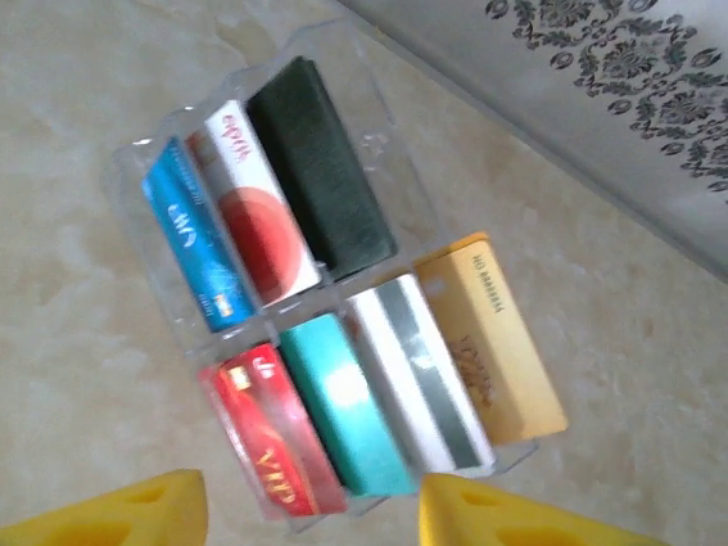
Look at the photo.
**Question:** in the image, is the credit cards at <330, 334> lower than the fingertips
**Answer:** No.

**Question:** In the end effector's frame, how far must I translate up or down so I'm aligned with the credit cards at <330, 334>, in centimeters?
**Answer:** 3.1 cm down.

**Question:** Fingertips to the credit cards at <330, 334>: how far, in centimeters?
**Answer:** 12.4 cm.

